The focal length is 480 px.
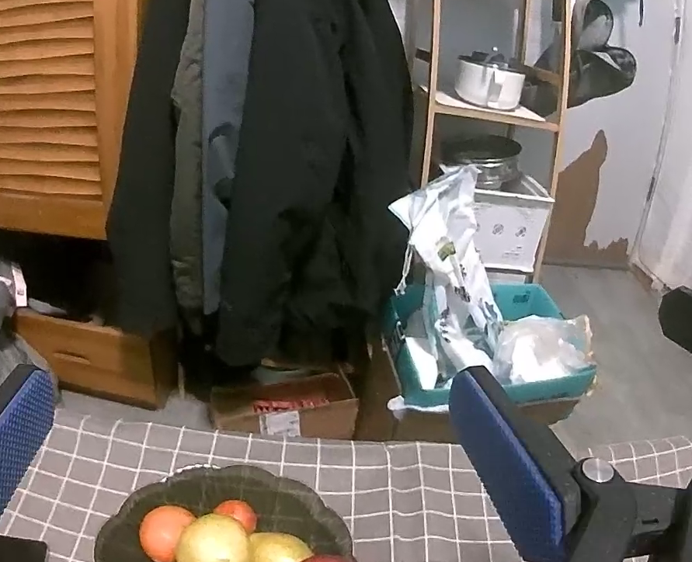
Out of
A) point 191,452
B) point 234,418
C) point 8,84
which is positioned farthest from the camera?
point 234,418

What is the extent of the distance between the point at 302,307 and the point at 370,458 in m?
0.36

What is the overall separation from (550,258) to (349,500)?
1.74 metres

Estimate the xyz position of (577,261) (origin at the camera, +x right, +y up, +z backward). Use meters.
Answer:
(1.045, 0.062, -1.961)

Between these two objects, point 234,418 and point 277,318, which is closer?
point 277,318

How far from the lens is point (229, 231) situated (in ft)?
2.18

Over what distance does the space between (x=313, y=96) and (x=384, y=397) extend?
516 mm

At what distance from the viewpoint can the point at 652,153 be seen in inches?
67.92

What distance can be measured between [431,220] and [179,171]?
37.8cm

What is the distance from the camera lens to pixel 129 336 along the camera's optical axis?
886mm

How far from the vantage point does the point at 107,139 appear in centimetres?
68.9

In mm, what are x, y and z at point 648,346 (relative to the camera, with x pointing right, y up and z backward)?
(1118, -263, -1477)

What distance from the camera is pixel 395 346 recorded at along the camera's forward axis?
0.80 metres

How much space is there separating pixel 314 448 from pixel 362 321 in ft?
1.06

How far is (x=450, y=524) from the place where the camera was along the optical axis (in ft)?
1.55

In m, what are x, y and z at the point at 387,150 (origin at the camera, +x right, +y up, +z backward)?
(0.069, 0.203, -0.730)

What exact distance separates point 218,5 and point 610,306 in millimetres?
1737

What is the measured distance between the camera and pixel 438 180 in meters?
0.72

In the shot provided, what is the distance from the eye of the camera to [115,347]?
90.1 centimetres

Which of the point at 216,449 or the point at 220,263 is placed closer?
the point at 216,449

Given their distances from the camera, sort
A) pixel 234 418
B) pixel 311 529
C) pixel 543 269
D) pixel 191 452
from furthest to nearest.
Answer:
pixel 543 269 > pixel 234 418 > pixel 191 452 > pixel 311 529

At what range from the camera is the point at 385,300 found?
843 millimetres

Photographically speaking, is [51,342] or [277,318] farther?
[51,342]
